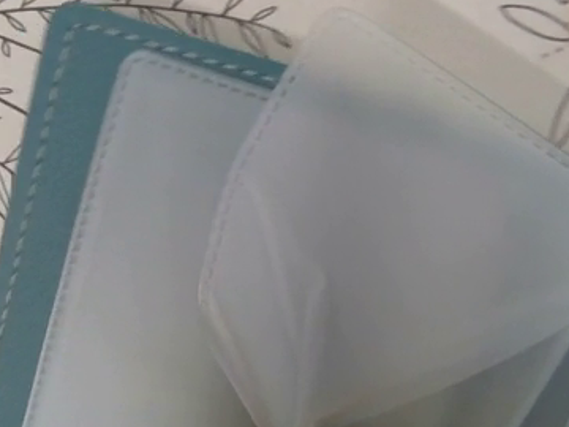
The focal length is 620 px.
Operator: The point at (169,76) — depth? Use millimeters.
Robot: 95mm.
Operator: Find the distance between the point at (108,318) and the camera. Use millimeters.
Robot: 93mm.
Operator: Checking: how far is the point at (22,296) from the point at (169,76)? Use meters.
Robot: 0.041m.
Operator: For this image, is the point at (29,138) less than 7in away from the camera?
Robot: Yes.
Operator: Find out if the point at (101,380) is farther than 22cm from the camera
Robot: No.
